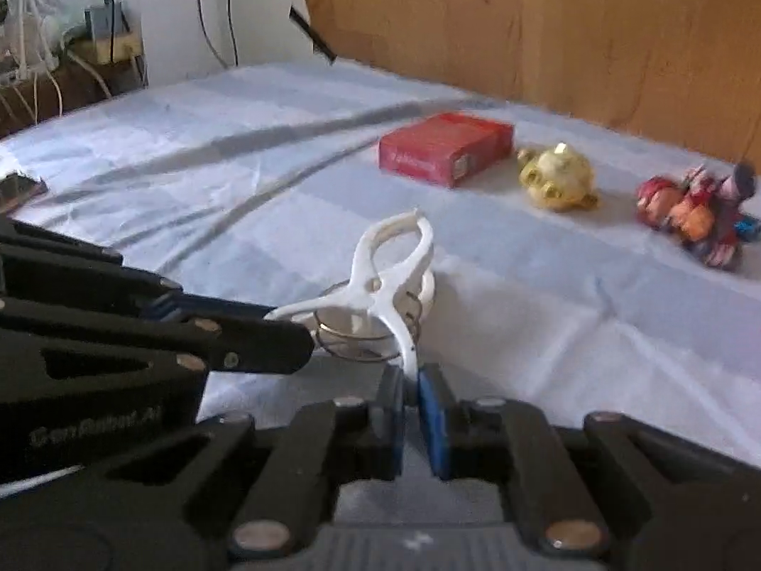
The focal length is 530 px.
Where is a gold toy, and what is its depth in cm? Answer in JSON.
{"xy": [555, 177], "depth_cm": 28.5}
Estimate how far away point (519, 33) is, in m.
0.487
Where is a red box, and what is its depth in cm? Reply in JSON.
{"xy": [445, 148], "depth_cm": 32.0}
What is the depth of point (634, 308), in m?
0.216
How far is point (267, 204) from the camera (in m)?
0.302
